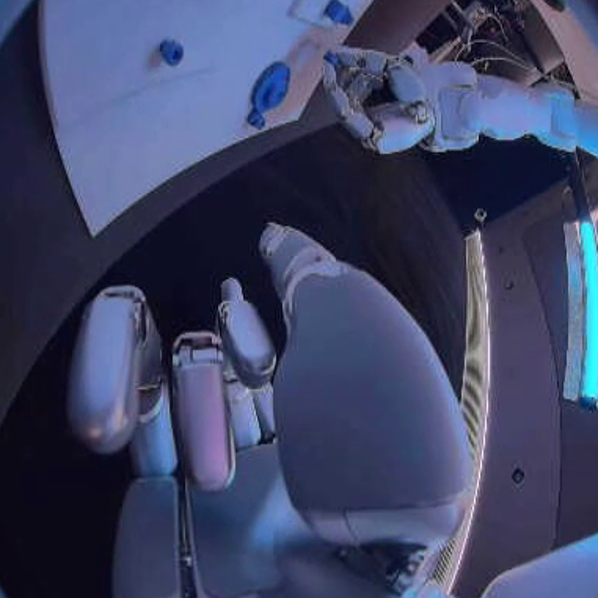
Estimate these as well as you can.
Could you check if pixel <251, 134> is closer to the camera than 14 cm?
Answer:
No
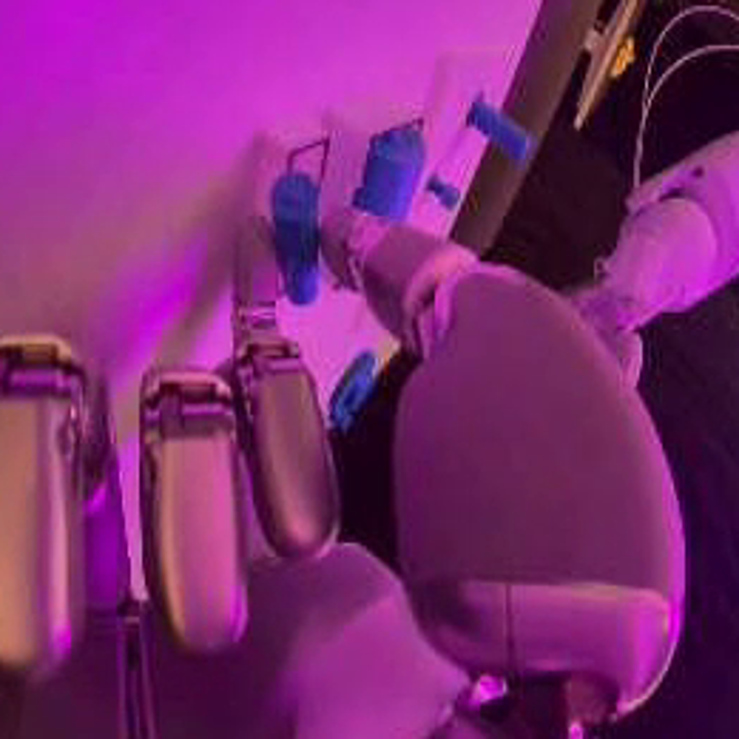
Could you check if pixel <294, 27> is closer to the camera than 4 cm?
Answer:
No
